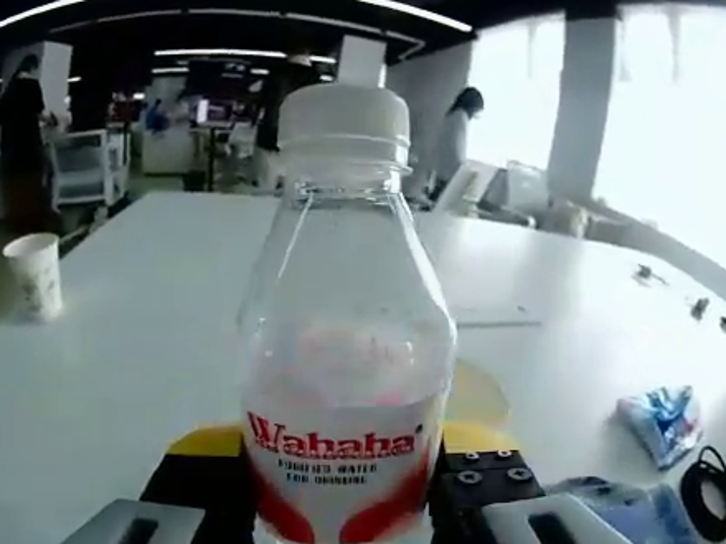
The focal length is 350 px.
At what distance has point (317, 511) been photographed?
0.230 ft

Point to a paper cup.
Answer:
(35,274)

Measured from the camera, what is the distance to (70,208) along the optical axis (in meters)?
1.777

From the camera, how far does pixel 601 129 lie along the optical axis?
2189mm

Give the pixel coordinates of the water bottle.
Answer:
(344, 365)

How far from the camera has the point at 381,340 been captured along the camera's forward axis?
0.069 metres

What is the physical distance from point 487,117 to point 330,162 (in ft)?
14.030

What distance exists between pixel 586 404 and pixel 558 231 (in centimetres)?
203.0

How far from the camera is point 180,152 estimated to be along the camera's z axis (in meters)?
4.126

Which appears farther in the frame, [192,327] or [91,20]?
[91,20]

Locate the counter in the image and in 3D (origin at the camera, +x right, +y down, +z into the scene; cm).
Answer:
(132, 365), at (-20.1, 8.3, 25.2)

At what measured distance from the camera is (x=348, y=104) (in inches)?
2.80

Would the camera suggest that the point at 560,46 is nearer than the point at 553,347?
No

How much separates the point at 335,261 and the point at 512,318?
1.521ft

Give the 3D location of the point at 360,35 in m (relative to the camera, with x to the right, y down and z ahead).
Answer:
(0.047, -3.731, 4.622)

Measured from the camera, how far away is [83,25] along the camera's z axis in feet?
8.417

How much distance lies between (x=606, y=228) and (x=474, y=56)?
3.045 m

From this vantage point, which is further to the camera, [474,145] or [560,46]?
[474,145]

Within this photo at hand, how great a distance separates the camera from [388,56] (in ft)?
17.169

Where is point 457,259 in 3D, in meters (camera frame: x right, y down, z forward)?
(0.186, -0.024, 0.668)
